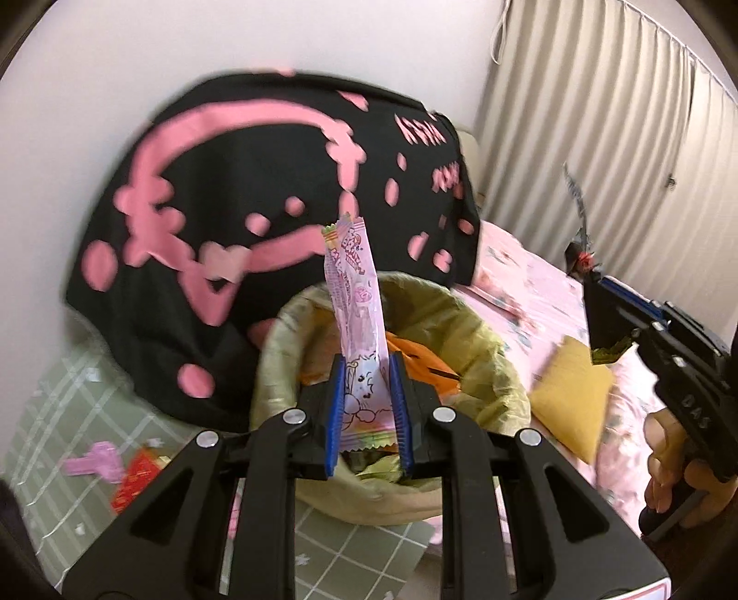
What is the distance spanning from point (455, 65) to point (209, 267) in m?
1.142

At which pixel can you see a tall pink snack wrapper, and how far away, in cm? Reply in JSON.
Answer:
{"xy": [355, 296], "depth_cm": 13.0}

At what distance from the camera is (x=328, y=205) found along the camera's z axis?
314 millimetres

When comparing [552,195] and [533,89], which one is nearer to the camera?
[533,89]

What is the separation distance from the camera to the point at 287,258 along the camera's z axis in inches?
11.86

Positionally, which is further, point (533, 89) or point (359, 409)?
point (533, 89)

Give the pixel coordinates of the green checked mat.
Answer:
(56,416)

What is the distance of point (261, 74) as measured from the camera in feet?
0.806

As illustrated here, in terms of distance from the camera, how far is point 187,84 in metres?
0.194

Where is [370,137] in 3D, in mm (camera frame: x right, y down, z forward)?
(8, -239, 380)

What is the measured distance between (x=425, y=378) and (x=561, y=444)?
62.0 cm

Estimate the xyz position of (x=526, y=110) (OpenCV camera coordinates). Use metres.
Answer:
(1.005, -1.158, 1.267)

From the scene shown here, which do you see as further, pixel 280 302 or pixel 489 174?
pixel 489 174

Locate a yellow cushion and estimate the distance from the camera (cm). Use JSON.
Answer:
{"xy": [572, 393], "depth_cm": 57.2}

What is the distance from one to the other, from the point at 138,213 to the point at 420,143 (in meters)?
0.531

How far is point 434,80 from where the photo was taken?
0.707 meters

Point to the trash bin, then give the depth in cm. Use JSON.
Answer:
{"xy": [480, 333], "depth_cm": 26.0}

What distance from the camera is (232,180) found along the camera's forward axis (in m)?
0.234

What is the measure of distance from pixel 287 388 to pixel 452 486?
177 mm

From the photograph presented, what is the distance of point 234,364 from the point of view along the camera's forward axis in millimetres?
280

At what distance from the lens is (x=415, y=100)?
63.7 cm
